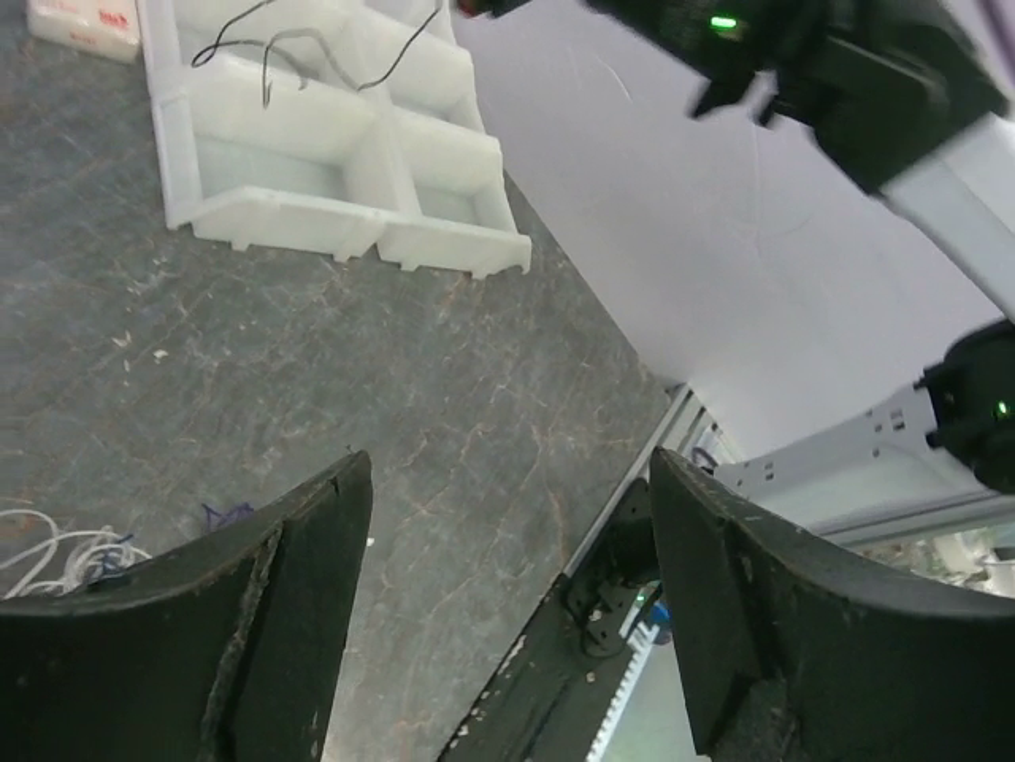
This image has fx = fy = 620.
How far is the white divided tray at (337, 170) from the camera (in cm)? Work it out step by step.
Actual size ≈ 31.8 cm
Edges: (157, 138), (494, 138)
Size in pixels = 494 - 157 = 337 px
Distance = focal length · actual size / size in pixels = 620 · 31.8 / 337 = 58.5 cm
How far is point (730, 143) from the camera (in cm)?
69.3
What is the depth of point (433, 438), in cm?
55.9
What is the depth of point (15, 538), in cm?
34.6
